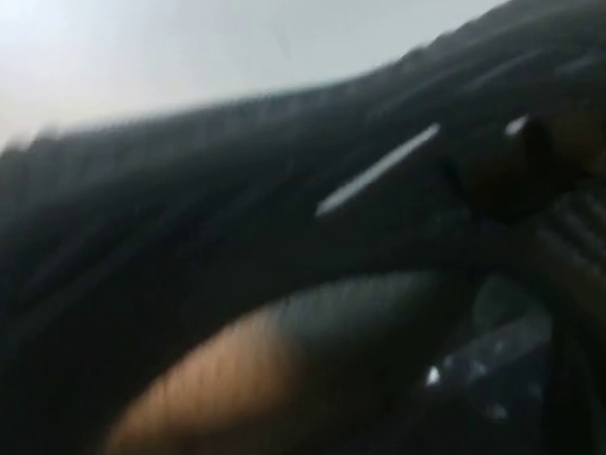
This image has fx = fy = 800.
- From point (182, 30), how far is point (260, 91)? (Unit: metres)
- Looks like 0.046 m.
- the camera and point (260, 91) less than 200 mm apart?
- No.
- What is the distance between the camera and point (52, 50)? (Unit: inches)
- Close to 14.8 in.
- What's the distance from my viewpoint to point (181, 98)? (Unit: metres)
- Approximately 0.364 m.
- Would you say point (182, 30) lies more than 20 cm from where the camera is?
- Yes.
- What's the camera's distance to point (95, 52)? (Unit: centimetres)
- About 37.2 cm from the camera.
